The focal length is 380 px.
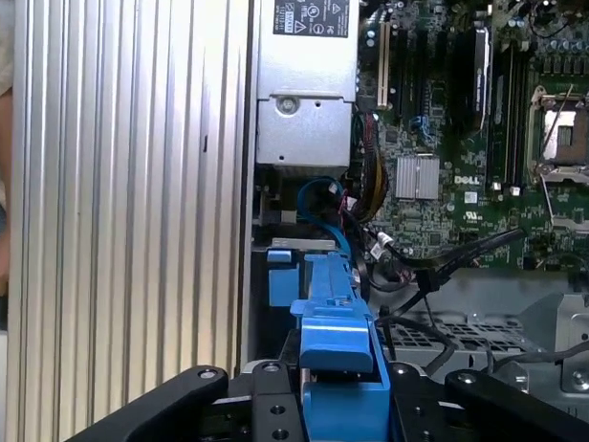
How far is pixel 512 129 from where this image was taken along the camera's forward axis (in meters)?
0.385

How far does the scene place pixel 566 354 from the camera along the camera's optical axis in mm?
277

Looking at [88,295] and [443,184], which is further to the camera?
[88,295]

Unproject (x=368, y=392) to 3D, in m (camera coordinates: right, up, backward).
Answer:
(0.020, -0.047, -0.102)

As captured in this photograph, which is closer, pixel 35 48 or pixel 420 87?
pixel 420 87

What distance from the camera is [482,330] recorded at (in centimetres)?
38.0

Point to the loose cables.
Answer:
(334,231)

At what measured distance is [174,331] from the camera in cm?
42.4

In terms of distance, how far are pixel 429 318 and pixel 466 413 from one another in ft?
1.059

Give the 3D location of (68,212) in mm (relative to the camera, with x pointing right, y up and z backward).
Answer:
(-254, 9, -424)

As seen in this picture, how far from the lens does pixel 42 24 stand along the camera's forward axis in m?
0.423

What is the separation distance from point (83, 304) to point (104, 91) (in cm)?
24.0

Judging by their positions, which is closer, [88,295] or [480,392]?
[480,392]

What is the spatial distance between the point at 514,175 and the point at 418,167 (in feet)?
0.318

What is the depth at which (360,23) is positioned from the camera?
382mm

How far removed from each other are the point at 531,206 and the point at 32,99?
0.560 metres

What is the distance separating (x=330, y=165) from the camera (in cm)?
25.3

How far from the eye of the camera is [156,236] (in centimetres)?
42.2
